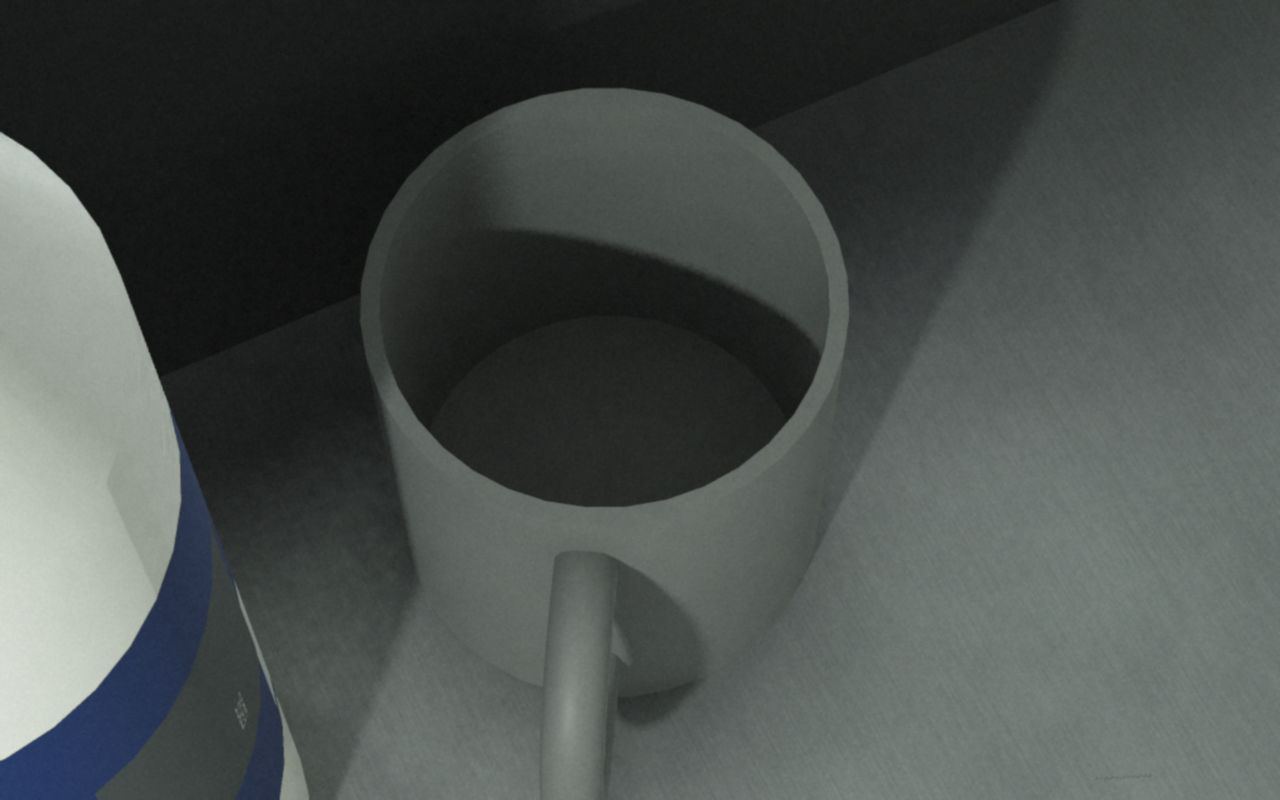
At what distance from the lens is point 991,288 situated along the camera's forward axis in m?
0.527

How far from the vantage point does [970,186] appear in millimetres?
536

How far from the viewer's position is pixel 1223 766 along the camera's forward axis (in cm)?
48.9

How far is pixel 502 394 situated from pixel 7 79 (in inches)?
5.00

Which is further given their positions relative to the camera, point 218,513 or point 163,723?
point 218,513

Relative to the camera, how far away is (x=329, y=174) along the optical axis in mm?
484

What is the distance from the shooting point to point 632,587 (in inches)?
17.51

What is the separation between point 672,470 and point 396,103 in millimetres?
85

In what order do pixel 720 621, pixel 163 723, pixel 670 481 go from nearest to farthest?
1. pixel 163 723
2. pixel 720 621
3. pixel 670 481

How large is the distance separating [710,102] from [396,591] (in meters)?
0.109

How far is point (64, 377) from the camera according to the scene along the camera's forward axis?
0.302 metres

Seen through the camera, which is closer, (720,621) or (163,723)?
(163,723)

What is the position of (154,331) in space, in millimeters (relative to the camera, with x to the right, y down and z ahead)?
(-87, -12, 504)

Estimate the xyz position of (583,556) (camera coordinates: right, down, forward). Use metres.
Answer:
(-0.009, 0.024, 0.429)

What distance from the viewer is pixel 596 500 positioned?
50.5cm

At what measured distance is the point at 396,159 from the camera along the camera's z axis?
1.608 feet

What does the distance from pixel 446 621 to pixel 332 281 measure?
0.224 ft

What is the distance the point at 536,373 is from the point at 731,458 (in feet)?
0.130

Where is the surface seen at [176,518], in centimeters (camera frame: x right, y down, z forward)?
(-5.7, 1.5, 34.5)

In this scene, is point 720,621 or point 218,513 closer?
point 720,621

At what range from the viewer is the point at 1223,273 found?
529 mm

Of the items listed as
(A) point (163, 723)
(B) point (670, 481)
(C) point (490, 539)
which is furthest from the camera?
(B) point (670, 481)

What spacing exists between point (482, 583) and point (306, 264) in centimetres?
8.1
